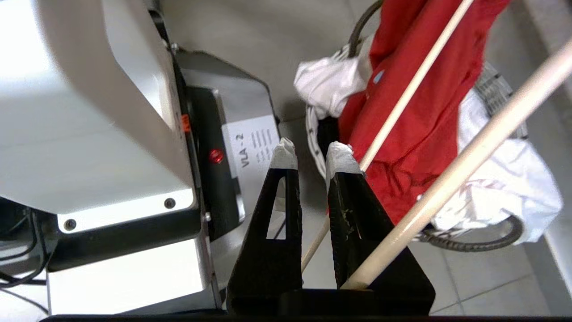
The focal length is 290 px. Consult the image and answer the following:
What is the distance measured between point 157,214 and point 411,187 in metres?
0.33

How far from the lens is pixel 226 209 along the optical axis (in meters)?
0.51

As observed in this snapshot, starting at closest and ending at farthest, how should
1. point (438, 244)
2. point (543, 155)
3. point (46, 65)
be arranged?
point (46, 65), point (438, 244), point (543, 155)

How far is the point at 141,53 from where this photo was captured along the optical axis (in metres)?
0.25

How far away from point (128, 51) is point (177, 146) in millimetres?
88

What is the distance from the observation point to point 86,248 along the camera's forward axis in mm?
279

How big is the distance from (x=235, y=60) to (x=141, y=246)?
65.5 centimetres

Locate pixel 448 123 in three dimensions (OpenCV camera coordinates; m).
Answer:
(0.237, -0.055, 0.429)

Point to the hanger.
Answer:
[415,84]

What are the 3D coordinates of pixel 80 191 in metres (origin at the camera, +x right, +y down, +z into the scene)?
(-0.158, 0.023, 0.222)

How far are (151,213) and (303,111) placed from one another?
0.58m

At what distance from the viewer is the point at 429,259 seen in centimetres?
77.7

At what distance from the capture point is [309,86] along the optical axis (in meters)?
0.47

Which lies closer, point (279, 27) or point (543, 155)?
point (543, 155)

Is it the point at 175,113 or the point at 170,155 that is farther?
the point at 175,113

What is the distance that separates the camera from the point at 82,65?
11.5cm

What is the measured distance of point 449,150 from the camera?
1.407 ft

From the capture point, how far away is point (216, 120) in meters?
0.55
